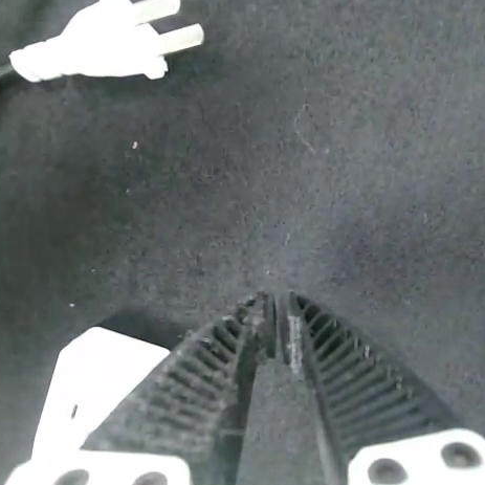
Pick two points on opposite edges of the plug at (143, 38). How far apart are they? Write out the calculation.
Physical size ≈ 4.2 cm
Edges: (47, 40), (203, 37)
Size in pixels = √((203 - 47)² + (40 - 37)²) = 156 px
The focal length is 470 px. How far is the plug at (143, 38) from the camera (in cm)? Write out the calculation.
Depth = focal length × physical size / size in pixels = 470 × 4.2 / 156 = 12.7 cm
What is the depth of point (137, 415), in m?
0.086
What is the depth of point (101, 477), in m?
0.072
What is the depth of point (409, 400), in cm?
8.9
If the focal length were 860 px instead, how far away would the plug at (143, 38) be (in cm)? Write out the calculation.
Depth = focal length × physical size / size in pixels = 860 × 4.2 / 156 = 23.2 cm
